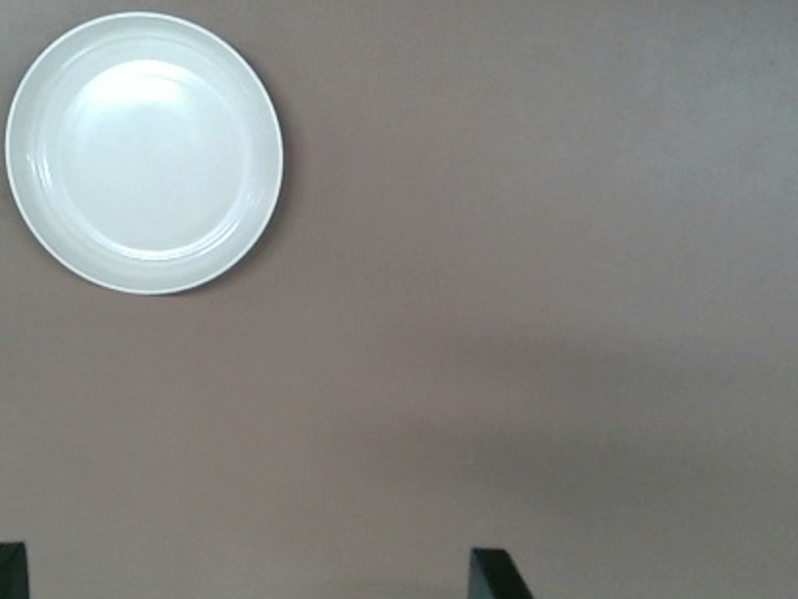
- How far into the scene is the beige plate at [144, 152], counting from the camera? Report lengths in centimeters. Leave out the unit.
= 55.3
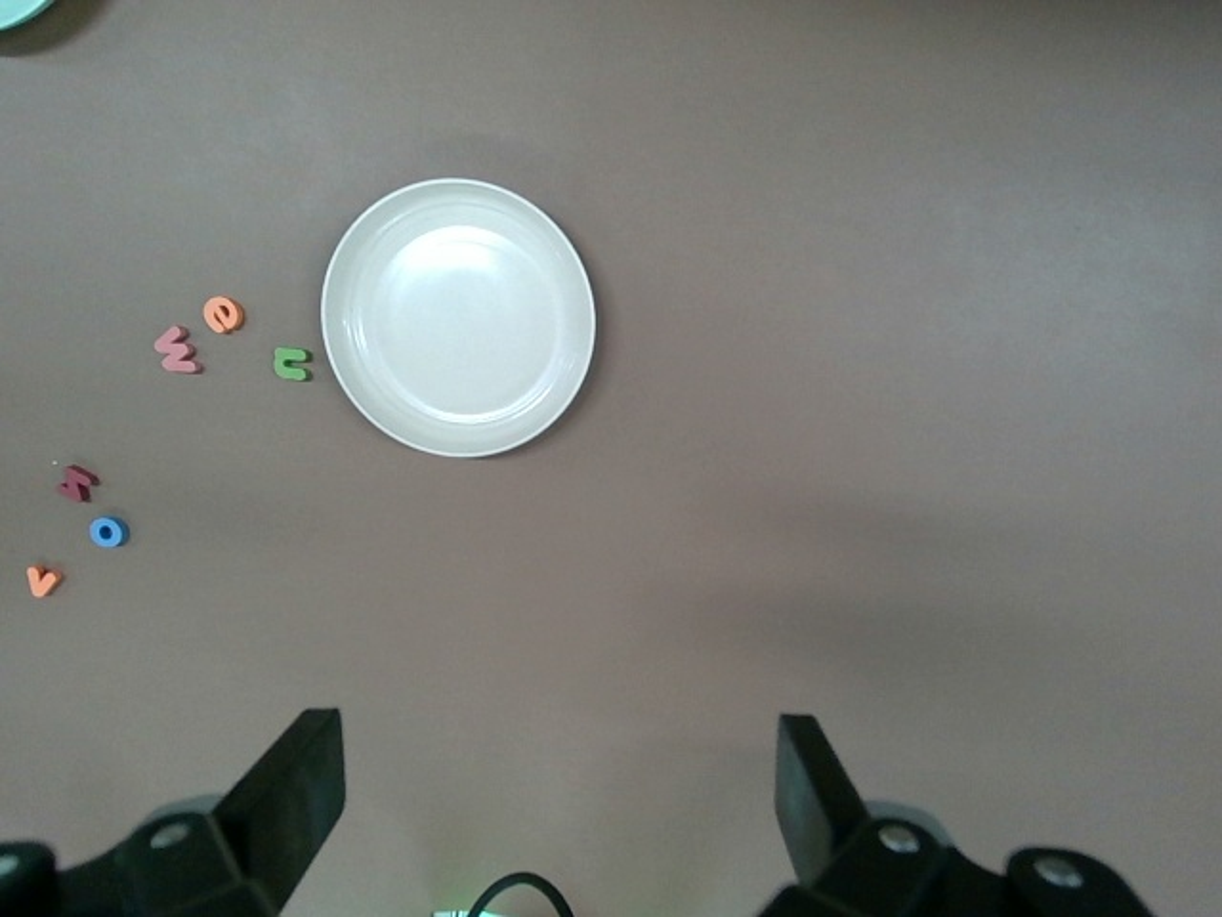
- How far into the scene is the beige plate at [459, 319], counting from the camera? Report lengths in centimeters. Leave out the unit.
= 55.4
